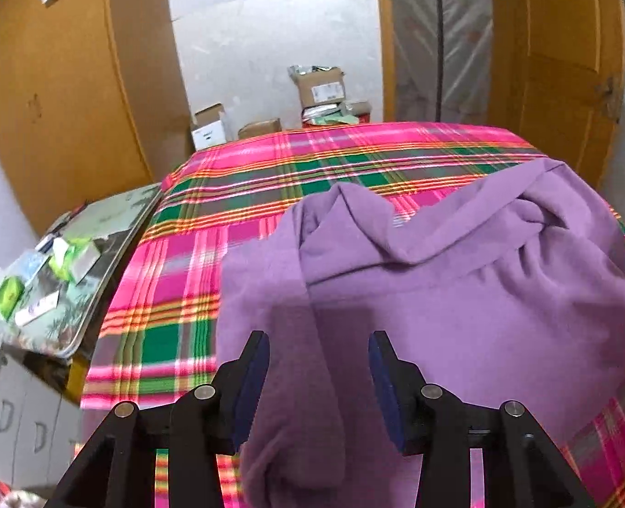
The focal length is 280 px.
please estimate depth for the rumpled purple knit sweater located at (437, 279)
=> Roughly 21.8 centimeters.
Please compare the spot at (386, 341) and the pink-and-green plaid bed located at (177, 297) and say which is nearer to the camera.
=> I'd say the spot at (386, 341).
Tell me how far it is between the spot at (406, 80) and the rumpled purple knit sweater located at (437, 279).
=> The distance is about 165.3 centimeters.
